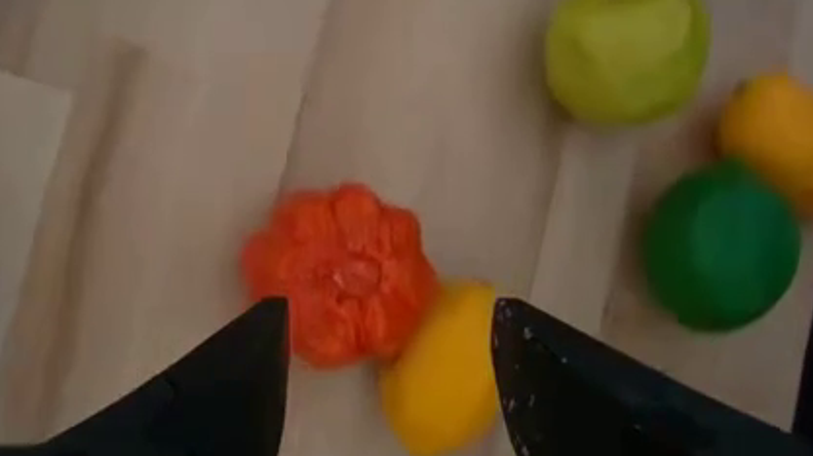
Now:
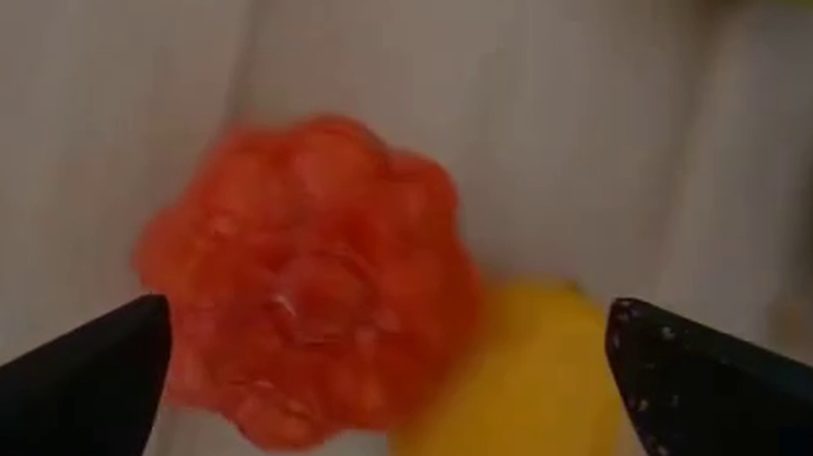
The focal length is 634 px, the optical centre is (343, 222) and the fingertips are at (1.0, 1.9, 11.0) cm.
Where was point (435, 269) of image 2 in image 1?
[410, 267]
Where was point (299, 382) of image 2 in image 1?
[343, 321]
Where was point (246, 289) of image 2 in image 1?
[313, 273]
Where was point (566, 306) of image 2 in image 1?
[480, 292]
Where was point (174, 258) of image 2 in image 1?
[275, 257]
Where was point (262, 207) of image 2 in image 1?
[321, 230]
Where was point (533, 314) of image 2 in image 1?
[462, 294]
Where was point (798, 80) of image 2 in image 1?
[609, 167]
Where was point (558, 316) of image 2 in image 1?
[476, 297]
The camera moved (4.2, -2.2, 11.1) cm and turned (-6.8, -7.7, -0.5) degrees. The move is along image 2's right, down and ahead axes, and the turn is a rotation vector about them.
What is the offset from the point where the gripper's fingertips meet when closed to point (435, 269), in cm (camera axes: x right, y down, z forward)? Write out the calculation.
Match in image 1: (410, 267)
Lens distortion: small
Without the rotation = (410, 267) rotated by (6.8, 7.7, 0.5) degrees = (498, 193)
Parallax in y = 193 − 269 = -76 px
Pixels from centre = 193 − 222 = -29 px
Depth = (focal length × move down − pixels from centre × move ahead) / parallax = (634 × (-2.2) − (-29) × 11.1) / (-76) = (-1394.8 − (-321.9)) / (-76) = -1072.9 / (-76) = 14.1 cm
Right of the camera = (x − centre x) × depth / focal length = (435 − 343) × 14.1 / 634 = 2.0 cm
Down from the camera = (y − centre y) × depth / focal length = (269 − 222) × 14.1 / 634 = 1.0 cm
From the fingertips = (right, down, depth) − fingertips = (2.0, 1.0, 14.1) − (1.0, 1.9, 11.0) = (1.0, -0.9, 3.1) cm
Between the fingers? no
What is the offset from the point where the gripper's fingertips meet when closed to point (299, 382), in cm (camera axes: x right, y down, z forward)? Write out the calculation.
Match in image 1: (343, 321)
Lens distortion: small
Without the rotation = (343, 321) rotated by (6.8, 7.7, 0.5) degrees = (428, 246)
Parallax in y = 246 − 382 = -136 px
Pixels from centre = 246 − 222 = 24 px
Depth = (focal length × move down − pixels from centre × move ahead) / parallax = (634 × (-2.2) − 24 × 11.1) / (-136) = (-1394.8 − 266.4) / (-136) = -1661.2 / (-136) = 12.2 cm
Right of the camera = (x − centre x) × depth / focal length = (299 − 343) × 12.2 / 634 = -0.8 cm
Down from the camera = (y − centre y) × depth / focal length = (382 − 222) × 12.2 / 634 = 3.1 cm
From the fingertips = (right, down, depth) − fingertips = (-0.8, 3.1, 12.2) − (1.0, 1.9, 11.0) = (-1.8, 1.2, 1.2) cm
Between the fingers? maybe
